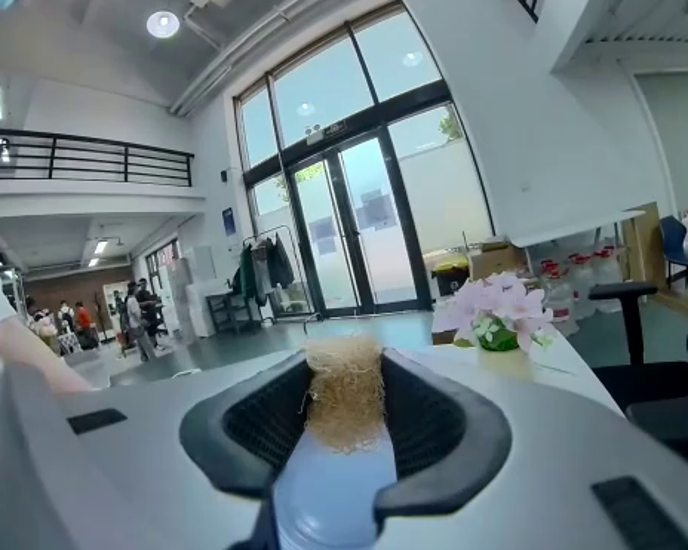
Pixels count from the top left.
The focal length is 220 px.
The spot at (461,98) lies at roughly 1.77 m from the camera.
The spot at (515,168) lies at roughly 1.73 m from the camera.
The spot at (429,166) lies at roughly 2.36 m from the camera.
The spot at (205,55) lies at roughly 2.75 m from the camera.
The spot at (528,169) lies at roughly 1.67 m from the camera.
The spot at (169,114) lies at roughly 3.17 m from the camera.
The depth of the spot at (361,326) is 2.79 m.
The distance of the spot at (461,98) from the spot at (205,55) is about 4.93 m.
